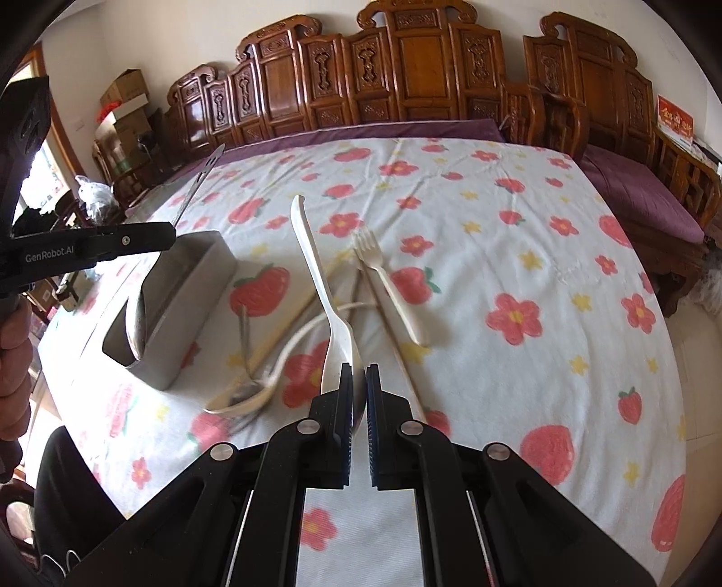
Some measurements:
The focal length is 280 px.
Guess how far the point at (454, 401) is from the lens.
19.1 cm.
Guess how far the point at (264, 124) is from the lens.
120.1 cm.
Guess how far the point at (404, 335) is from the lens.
23.6 cm.
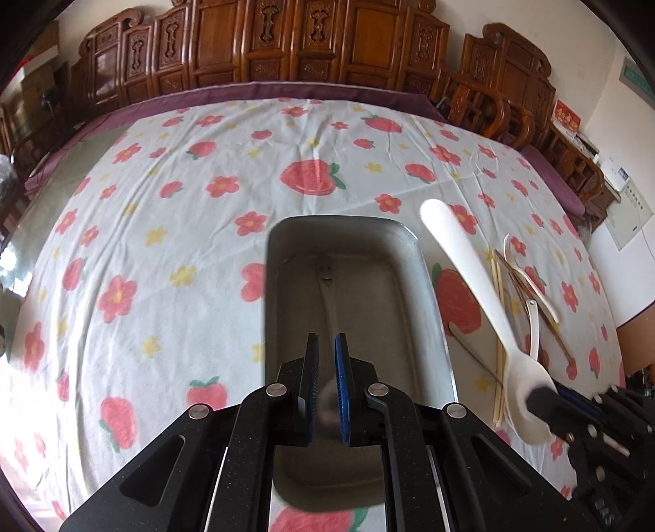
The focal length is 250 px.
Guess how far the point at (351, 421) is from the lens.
6.7 cm.
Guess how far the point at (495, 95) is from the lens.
49.3 cm.
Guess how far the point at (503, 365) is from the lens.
20.2 cm.
